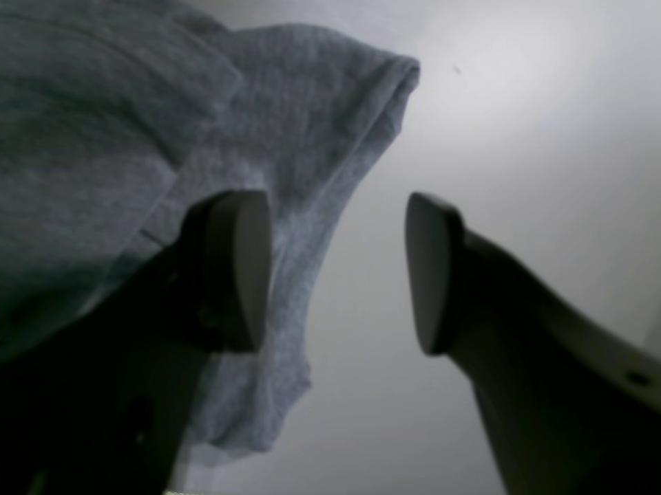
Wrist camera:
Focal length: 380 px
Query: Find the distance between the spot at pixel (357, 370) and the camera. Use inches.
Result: About 9.0 in.
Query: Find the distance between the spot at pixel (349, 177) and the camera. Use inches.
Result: About 8.1 in.
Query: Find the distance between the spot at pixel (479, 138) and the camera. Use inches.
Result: About 9.7 in.
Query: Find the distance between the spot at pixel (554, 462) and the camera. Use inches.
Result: About 2.3 in.
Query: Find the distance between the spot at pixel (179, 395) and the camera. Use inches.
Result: About 3.2 in.
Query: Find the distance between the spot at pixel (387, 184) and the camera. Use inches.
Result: About 8.7 in.
